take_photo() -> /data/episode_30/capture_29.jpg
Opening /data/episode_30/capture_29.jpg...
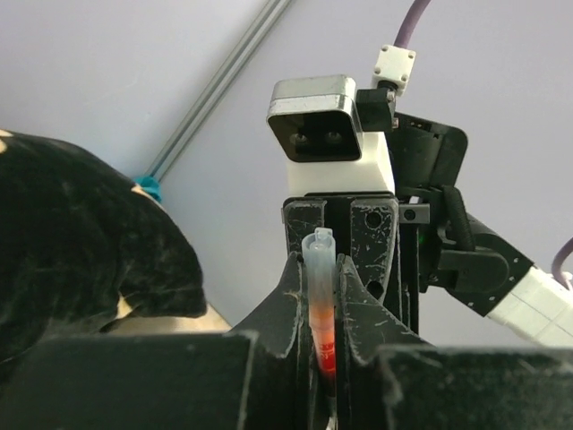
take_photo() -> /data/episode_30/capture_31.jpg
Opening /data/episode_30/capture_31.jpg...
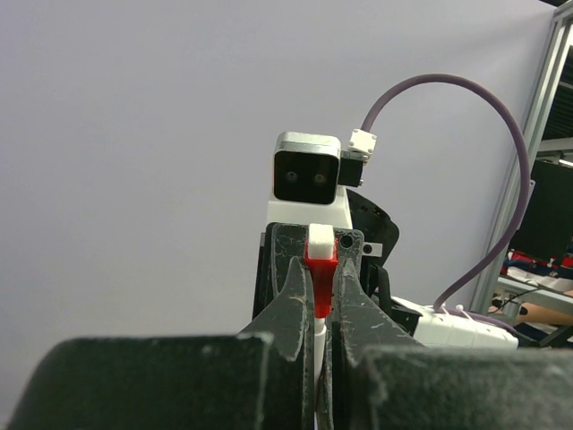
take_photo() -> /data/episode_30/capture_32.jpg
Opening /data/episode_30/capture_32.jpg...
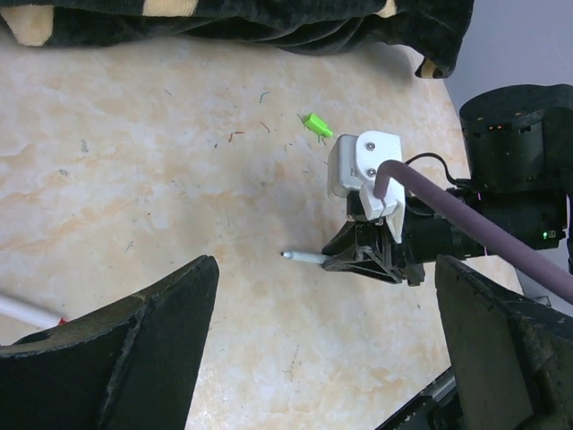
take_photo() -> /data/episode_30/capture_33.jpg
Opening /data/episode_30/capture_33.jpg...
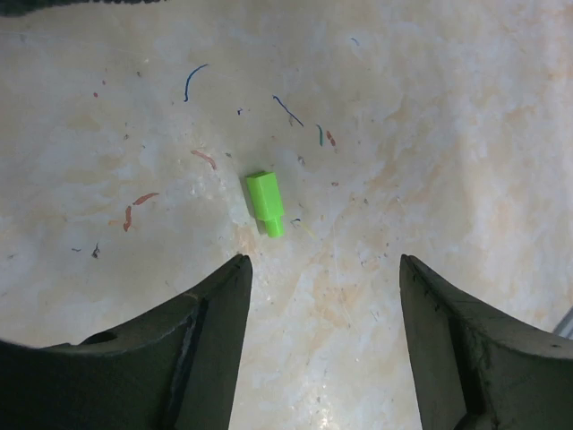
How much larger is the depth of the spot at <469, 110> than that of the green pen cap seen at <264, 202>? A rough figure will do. About 9 cm.
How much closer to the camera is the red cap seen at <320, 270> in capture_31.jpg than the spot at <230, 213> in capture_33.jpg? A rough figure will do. 7 cm.
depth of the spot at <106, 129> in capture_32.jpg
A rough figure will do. About 32 cm.
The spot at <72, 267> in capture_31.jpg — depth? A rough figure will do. About 70 cm.
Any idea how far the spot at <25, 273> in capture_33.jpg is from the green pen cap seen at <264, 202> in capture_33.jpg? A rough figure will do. About 11 cm.
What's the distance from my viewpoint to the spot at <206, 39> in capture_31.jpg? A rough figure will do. About 65 cm.
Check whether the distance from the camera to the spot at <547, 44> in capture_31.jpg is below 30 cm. No.
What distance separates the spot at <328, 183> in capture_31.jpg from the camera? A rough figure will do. About 25 cm.
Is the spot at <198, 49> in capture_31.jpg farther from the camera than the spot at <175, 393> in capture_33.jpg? Yes.
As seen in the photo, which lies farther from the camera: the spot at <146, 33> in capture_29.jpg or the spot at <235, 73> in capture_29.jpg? The spot at <235, 73> in capture_29.jpg.
